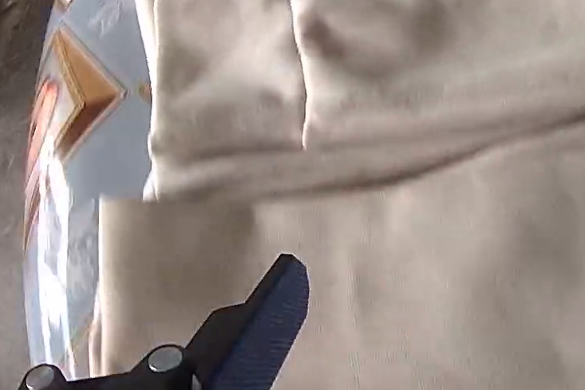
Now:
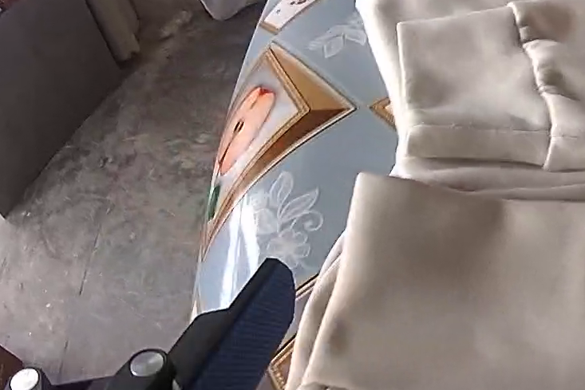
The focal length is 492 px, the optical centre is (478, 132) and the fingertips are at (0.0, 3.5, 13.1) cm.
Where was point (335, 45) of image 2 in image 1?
[111, 19]
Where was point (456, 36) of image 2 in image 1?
out of view
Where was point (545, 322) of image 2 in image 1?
[310, 345]
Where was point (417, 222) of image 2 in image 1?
[166, 245]
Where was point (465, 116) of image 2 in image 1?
[212, 99]
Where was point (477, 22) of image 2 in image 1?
out of view
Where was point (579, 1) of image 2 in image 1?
out of view
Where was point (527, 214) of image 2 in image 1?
[282, 216]
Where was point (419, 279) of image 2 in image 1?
[177, 311]
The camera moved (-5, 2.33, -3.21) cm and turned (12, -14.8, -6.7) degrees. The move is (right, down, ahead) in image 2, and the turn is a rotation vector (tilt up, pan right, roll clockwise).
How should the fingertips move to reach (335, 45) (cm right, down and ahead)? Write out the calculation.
Match in image 1: (111, 19)
Lens distortion: too large to triangulate
Depth by eye ~ 32.1 cm
Right of the camera ~ -9.7 cm
Down from the camera ~ -5.9 cm
Offset = (right, down, depth) - fingertips = (-9.7, -5.9, 32.1) - (0.0, 3.5, 13.1) = (-9.7, -9.4, 19.0) cm
Between the fingers? no
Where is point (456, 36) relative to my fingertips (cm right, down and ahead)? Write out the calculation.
Match in image 1: out of view, so can't triangulate
Depth by eye ~ 27.2 cm
Right of the camera = (x - centre x) * depth / focal length = (456 - 478) * 27.2 / 492 = -1.2 cm
Down from the camera = (y - centre y) * depth / focal length = (36 - 132) * 27.2 / 492 = -5.3 cm
Offset = (right, down, depth) - fingertips = (-1.2, -5.3, 27.2) - (0.0, 3.5, 13.1) = (-1.2, -8.8, 14.1) cm
Between the fingers? no
